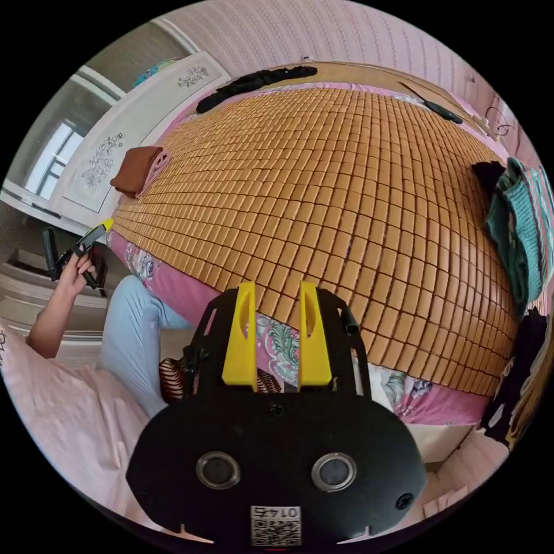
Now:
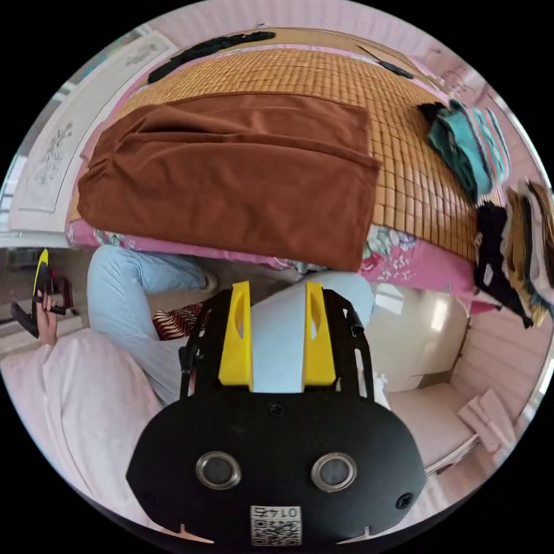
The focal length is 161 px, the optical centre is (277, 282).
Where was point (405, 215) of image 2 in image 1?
[427, 356]
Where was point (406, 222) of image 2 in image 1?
[425, 365]
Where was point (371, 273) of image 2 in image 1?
hidden
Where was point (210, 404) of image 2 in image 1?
on the gripper
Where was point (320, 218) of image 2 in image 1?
hidden
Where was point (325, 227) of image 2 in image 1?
hidden
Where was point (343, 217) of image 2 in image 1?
hidden
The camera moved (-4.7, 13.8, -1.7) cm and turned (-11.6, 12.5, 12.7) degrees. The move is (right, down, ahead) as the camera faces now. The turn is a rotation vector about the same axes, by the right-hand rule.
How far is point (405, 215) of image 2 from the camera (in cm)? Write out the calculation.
Match in image 1: (427, 356)
Lens distortion: too large to triangulate
Estimated depth ≈ 21.6 cm
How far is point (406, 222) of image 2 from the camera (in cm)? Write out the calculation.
Match in image 1: (425, 365)
Lens distortion: too large to triangulate
Estimated depth ≈ 21.7 cm
